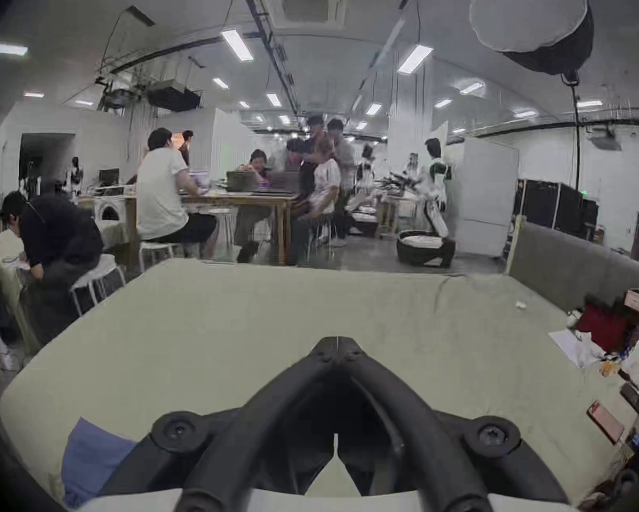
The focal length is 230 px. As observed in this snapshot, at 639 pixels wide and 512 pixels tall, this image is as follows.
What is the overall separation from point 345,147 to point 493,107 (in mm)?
6923

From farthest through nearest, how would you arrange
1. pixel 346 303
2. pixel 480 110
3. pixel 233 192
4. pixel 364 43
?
pixel 480 110 > pixel 364 43 > pixel 233 192 > pixel 346 303

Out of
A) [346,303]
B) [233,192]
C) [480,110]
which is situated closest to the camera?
[346,303]

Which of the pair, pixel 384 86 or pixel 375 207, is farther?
pixel 384 86

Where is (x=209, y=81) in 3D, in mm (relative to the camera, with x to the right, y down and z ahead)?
(-3575, -5305, 5141)

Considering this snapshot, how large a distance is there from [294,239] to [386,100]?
240.48 inches

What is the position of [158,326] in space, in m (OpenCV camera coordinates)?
(-0.495, 0.222, 0.568)

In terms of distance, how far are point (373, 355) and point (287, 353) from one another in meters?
0.222

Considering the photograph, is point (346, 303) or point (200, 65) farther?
point (200, 65)

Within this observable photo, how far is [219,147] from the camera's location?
19.518 feet

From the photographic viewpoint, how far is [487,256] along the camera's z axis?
9.489ft

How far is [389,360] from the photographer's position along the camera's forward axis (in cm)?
53.0

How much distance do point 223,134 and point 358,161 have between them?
4889 mm

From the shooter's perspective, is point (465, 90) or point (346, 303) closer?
point (346, 303)

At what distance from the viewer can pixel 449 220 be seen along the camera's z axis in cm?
306.9

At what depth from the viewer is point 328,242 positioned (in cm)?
317.4

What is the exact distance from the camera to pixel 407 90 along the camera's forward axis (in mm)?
4605

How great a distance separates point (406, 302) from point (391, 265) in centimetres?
181.3

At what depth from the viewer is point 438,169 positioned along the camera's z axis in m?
2.151

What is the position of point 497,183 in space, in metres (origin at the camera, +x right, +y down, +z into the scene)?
(2.571, -1.034, 2.500)

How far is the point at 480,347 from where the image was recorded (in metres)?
0.539

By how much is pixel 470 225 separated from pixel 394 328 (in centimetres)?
296.1

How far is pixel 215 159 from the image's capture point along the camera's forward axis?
596.8 cm
